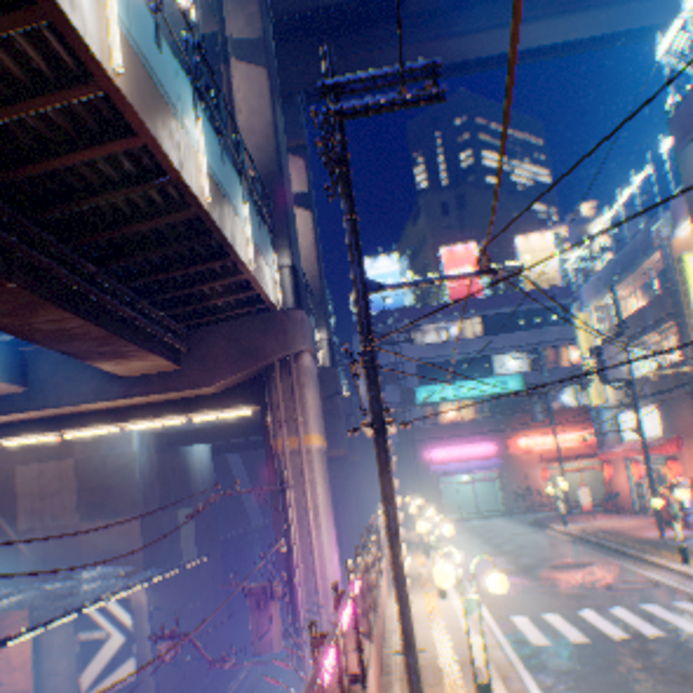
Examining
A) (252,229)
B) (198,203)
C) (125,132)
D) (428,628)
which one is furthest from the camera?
(252,229)

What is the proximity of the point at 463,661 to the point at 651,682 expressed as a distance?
10.3ft

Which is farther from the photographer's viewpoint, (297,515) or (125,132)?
(297,515)

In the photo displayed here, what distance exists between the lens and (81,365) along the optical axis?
24.8 m

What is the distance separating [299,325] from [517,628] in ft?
38.1

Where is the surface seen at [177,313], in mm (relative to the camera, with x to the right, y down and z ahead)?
(-5523, -1038, 23738)

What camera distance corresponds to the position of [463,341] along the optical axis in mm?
57195

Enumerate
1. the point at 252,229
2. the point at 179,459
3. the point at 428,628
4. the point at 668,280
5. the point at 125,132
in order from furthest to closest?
the point at 179,459
the point at 668,280
the point at 252,229
the point at 428,628
the point at 125,132

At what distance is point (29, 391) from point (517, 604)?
16860 millimetres

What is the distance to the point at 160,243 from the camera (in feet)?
56.7

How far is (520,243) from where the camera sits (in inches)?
2365

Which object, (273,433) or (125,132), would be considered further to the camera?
(273,433)

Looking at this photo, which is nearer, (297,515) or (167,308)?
(167,308)

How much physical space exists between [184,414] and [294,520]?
18.0 ft

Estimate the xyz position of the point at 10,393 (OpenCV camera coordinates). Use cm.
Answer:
(-1163, 163, 2484)

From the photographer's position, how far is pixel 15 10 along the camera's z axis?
8.65 meters

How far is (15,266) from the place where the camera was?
1373 centimetres

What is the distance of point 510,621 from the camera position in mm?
18189

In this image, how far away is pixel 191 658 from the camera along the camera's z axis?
33.2 m

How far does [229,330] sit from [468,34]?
2207cm

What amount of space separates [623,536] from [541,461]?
24.5 metres

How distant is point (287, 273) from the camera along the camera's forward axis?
25.4 meters

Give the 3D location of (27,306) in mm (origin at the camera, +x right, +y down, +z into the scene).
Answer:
(-6749, -828, 15196)
